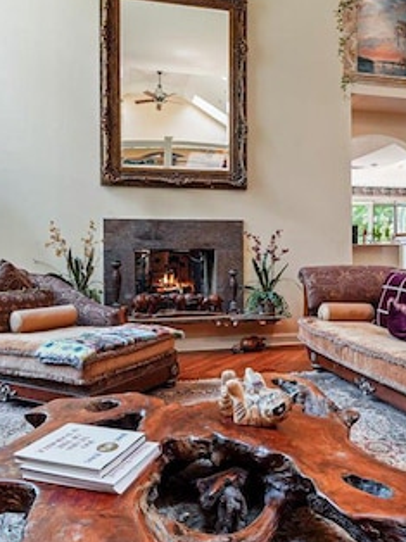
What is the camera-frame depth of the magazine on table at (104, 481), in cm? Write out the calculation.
Edges: (22, 477), (160, 452)
Actual span across the view: about 37.0 cm
Span in pixels = sqrt((160 - 22)^2 + (477 - 452)^2) = 140 px
Focal length: about 470 px
Distance = focal length * actual span / span in pixels = 470 * 37.0 / 140 = 124.2 cm
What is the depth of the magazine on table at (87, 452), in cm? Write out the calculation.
Edges: (14, 456), (145, 437)
Actual span across the view: about 37.0 cm
Span in pixels = sqrt((145 - 14)^2 + (456 - 437)^2) = 132 px
Distance = focal length * actual span / span in pixels = 470 * 37.0 / 132 = 131.7 cm
